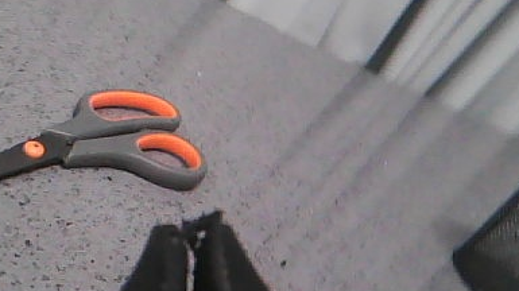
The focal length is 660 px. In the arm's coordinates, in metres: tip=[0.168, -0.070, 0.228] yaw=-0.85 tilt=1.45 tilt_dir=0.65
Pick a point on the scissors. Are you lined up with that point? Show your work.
Scissors: at (88, 140)
Spot straight below the gripper: below the picture
Error right in the picture ≈ 0.012 m
Error up in the picture ≈ 0.206 m
Picture right, in the arm's axes = (cos(yaw), sin(yaw)) = (cos(-0.85), sin(-0.85)) = (0.660, -0.751)
Picture up, in the arm's axes = (-sin(yaw), cos(yaw)) = (0.751, 0.660)
Move = error right × picture right + error up × picture up = 0.012 × (0.660, -0.751) + 0.206 × (0.751, 0.660) = (0.163, 0.127) m
Goal = tip + move = (0.168, -0.070) + (0.163, 0.127) = (0.331, 0.057) m
Length of the move = √(0.163² + 0.127²) = 0.207 m
Lined up (within 0.02 m)? 0.207 ≥ 0.02, so no
